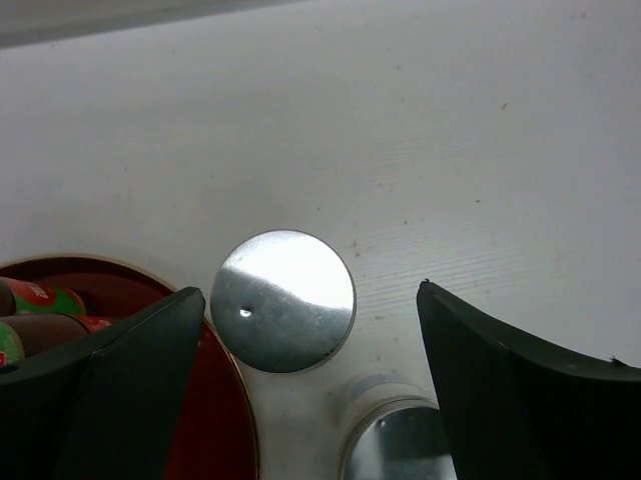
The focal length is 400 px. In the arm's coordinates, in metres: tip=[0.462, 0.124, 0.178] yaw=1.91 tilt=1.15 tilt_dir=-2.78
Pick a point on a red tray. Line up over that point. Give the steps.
Red tray: at (214, 445)
Where the gripper would land: (310, 296)
Error right in the image ≈ -0.082 m
Error up in the image ≈ -0.082 m
Image right, in the arm's axes = (cos(yaw), sin(yaw)) = (cos(1.91), sin(1.91)) = (-0.333, 0.943)
Image up, in the arm's axes = (-sin(yaw), cos(yaw)) = (-0.943, -0.333)
Move = error right × image right + error up × image up = -0.082 × (-0.333, 0.943) + (-0.082) × (-0.943, -0.333) = (0.105, -0.050) m
Target = tip + move = (0.462, 0.124) + (0.105, -0.050) = (0.567, 0.074) m
Distance to move = √(0.105² + (-0.050)²) = 0.116 m
Lined up before moving (within 0.02 m)? 0.116 ≥ 0.02, so no
